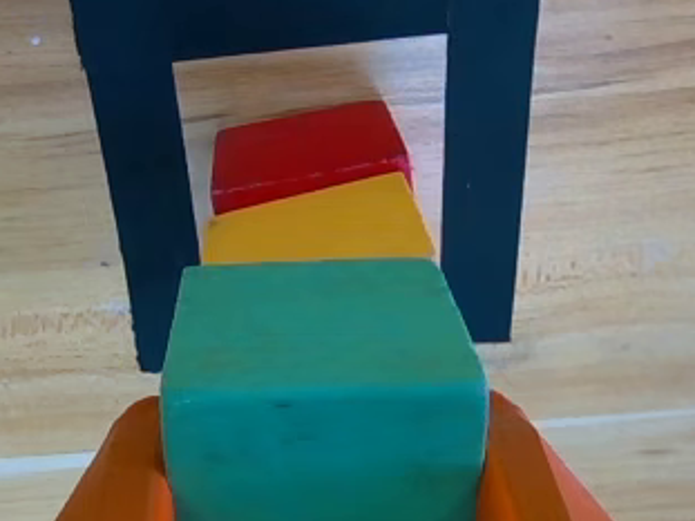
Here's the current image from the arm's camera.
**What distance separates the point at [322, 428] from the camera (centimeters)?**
Depth: 10.7 cm.

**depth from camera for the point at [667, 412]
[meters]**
About 0.261 m.

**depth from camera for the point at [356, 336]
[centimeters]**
It's about 11.6 cm away.

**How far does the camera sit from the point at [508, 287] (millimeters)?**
The depth is 238 mm.

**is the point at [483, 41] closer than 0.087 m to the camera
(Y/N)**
N.

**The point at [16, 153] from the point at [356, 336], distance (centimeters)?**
~12.8 cm

